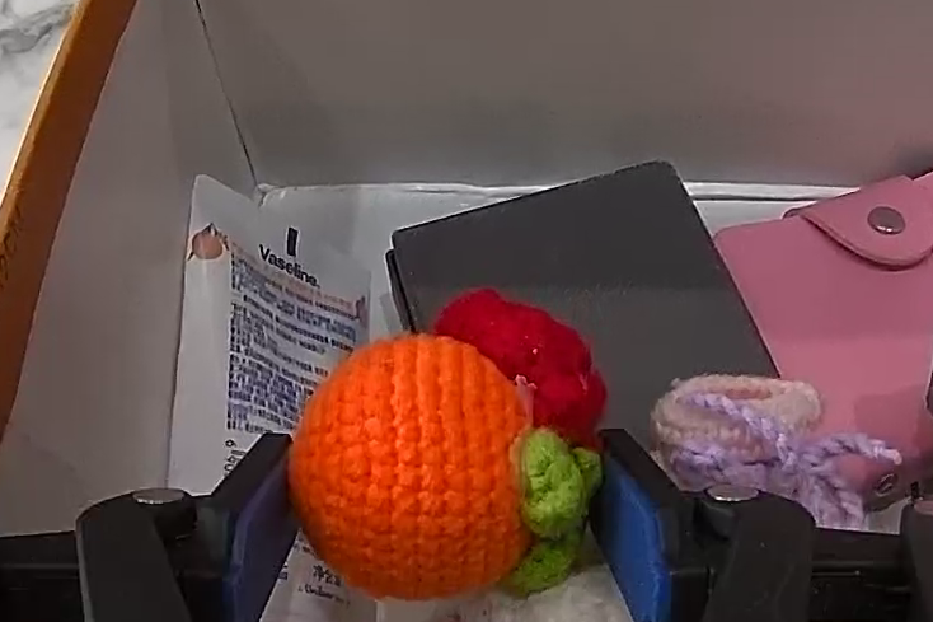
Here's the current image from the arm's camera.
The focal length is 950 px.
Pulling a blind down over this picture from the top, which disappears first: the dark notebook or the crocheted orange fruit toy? The dark notebook.
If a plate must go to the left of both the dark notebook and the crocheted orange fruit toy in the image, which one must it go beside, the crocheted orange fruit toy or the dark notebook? The crocheted orange fruit toy.
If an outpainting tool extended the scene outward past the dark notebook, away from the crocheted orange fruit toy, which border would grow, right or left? Right.
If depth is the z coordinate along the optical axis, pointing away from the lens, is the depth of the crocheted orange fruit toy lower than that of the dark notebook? Yes.
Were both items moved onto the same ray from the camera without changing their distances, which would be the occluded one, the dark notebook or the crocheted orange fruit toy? The dark notebook.
